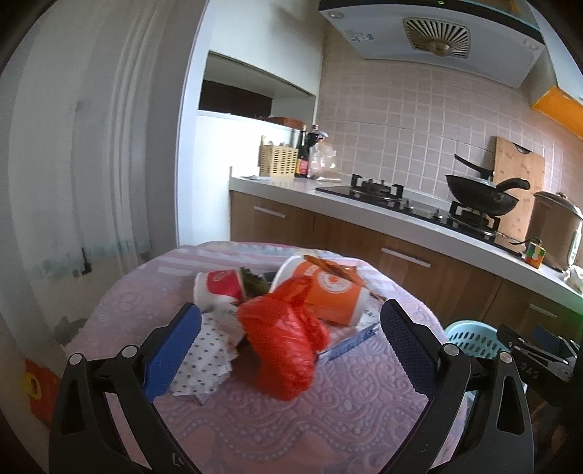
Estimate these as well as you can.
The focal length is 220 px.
**Work out how far pixel 350,302 is from the camera's viewpoint. Reply in plain English.**
Looks like 10.1 inches.

**Is pixel 298,236 less than 40 inches out from the lens?**
yes

**Please determine how far apart pixel 427,127 and pixel 350,302 are. Reply in plain English.**
Estimated: 41.4 inches.

